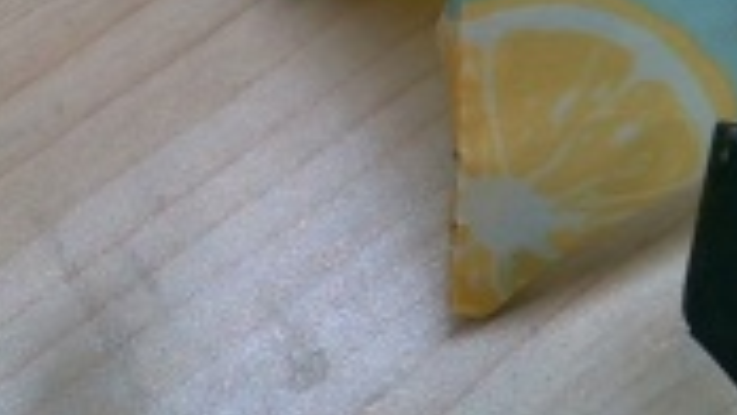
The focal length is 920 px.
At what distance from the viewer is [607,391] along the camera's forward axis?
127 mm

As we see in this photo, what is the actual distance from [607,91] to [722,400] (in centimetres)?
4.3

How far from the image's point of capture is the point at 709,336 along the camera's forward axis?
0.330 ft

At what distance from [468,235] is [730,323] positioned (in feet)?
0.101

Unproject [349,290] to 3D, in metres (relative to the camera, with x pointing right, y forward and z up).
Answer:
(-0.003, 0.130, -0.011)

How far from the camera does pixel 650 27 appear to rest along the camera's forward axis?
0.109 m

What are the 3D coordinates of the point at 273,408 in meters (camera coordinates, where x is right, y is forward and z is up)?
(-0.013, 0.125, -0.026)

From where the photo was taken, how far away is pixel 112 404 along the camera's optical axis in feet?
0.408

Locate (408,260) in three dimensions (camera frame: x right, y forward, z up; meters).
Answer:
(0.005, 0.131, -0.007)

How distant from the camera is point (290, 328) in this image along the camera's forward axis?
0.420 ft

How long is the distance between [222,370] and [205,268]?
0.047ft

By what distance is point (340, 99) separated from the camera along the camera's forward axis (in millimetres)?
138

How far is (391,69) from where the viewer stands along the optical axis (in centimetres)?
14.0

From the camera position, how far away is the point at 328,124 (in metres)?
0.137

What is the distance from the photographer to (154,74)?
13.9 cm
